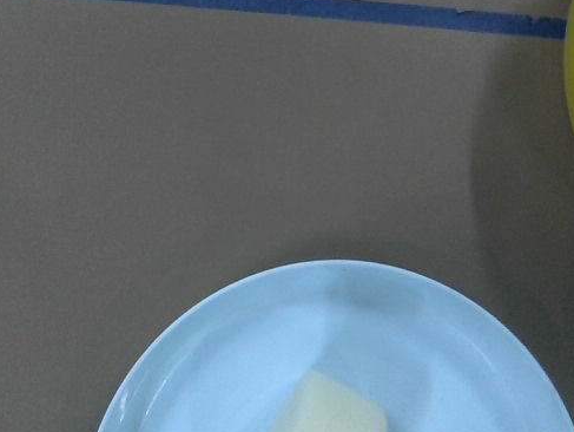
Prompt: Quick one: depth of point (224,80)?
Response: approx. 23.2 cm

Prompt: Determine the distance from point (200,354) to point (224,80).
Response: approx. 11.3 cm

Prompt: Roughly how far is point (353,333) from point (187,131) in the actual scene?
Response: approx. 10.7 cm

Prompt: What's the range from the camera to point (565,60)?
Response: approx. 23.8 cm

